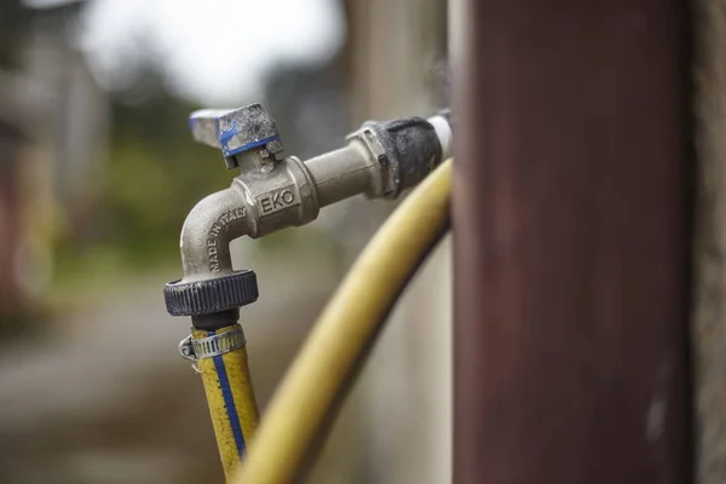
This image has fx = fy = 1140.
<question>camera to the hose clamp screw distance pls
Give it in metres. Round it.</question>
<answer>~0.44 m</answer>
